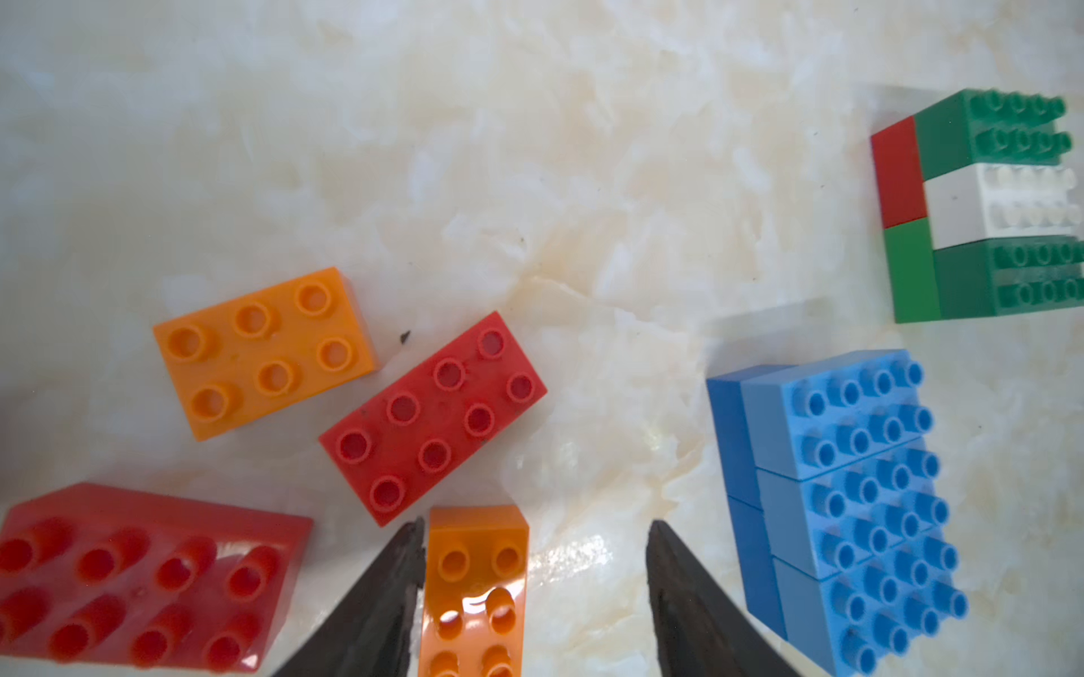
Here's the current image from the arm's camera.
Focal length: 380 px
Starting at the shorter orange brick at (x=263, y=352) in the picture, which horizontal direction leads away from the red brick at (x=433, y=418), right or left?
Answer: Left.
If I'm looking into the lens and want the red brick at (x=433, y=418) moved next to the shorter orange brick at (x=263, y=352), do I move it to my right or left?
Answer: Right.
